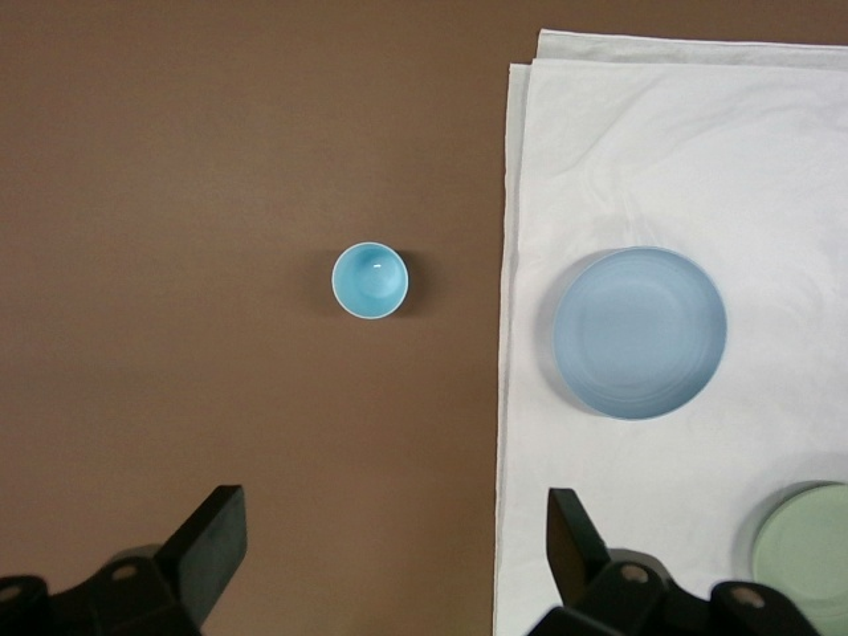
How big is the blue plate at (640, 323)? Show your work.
Physical span ≈ 19.8 cm
Opposite edges: (576, 396), (701, 271)
Span in pixels = sqrt((701 - 576)^2 + (396 - 271)^2) = 177 px
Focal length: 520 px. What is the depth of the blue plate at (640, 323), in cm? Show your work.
Depth = focal length * physical span / span in pixels = 520 * 19.8 / 177 = 58.2 cm
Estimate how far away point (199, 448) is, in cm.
61.3
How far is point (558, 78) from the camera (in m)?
0.555
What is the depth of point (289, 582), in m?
0.635
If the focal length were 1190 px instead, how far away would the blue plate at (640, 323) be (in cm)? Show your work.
Depth = focal length * physical span / span in pixels = 1190 * 19.8 / 177 = 133.1 cm
